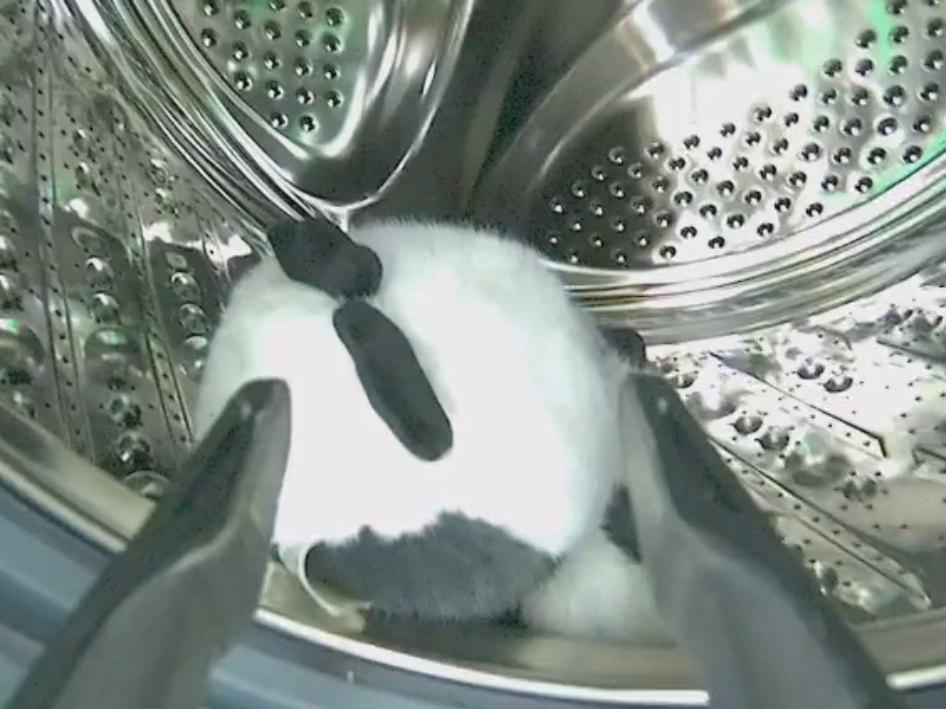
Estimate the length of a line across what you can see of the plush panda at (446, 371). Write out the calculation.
Real size ~ 12.5 cm
Endpoints: (421, 618), (462, 227)
Size in pixels = sqrt((462 - 421)**2 + (618 - 227)**2) = 393 px
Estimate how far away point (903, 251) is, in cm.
43.5
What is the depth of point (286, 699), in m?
0.205
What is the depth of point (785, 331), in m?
0.452
